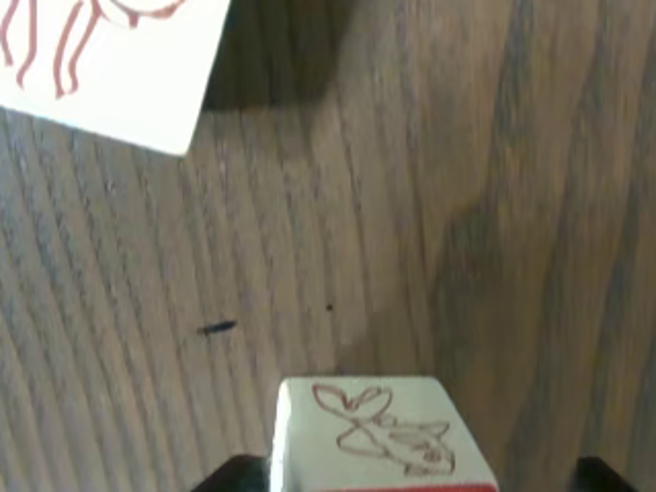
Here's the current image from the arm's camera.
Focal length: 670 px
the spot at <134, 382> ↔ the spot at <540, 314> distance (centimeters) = 7.2
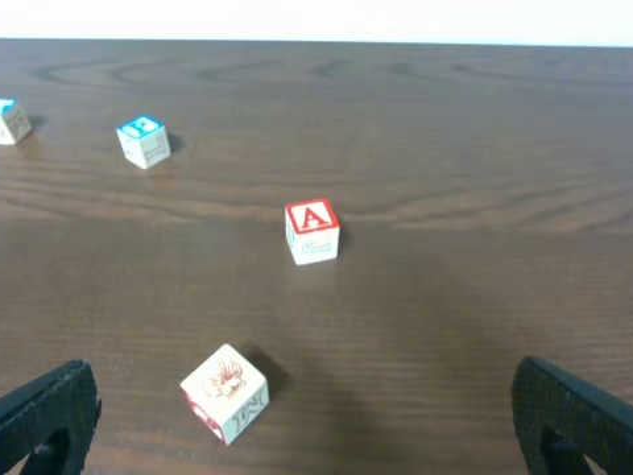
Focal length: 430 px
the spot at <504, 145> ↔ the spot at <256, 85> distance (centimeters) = 26.5
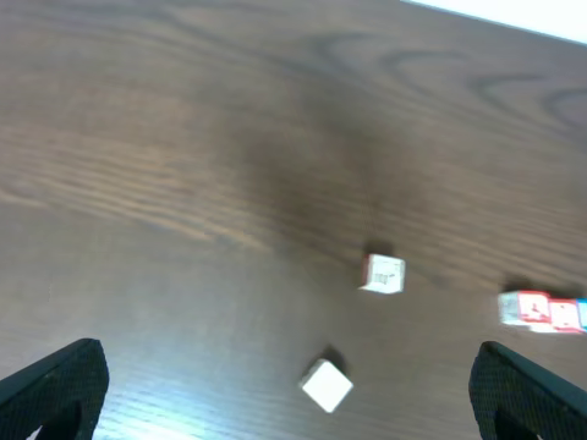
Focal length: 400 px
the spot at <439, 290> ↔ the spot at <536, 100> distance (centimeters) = 27.4
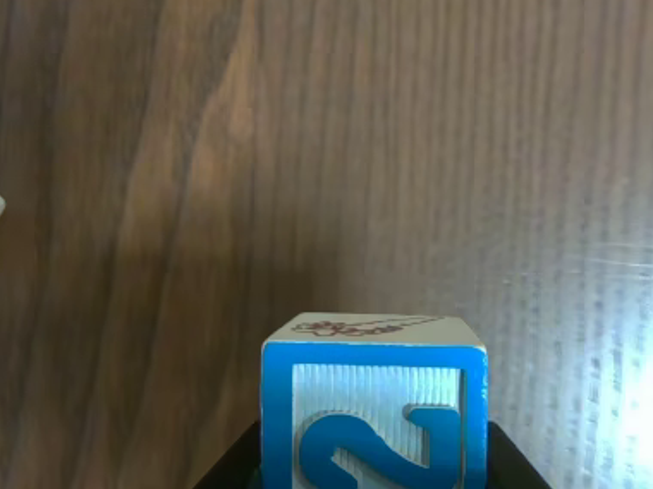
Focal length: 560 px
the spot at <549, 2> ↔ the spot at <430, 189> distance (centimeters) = 5.6
